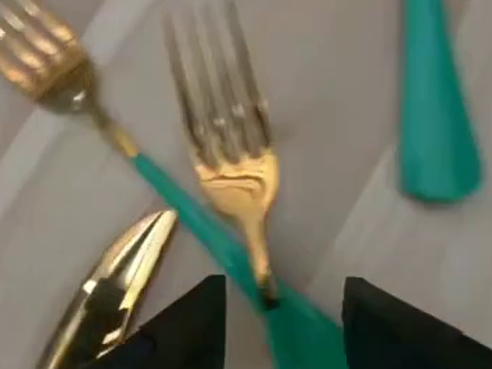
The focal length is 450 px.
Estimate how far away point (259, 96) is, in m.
0.128
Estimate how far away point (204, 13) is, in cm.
13.4
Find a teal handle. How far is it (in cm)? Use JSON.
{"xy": [441, 169], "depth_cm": 12.0}
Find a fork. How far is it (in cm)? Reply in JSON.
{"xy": [13, 31], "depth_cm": 13.8}
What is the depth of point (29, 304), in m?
0.126
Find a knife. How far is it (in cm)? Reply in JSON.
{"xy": [93, 325], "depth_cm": 12.3}
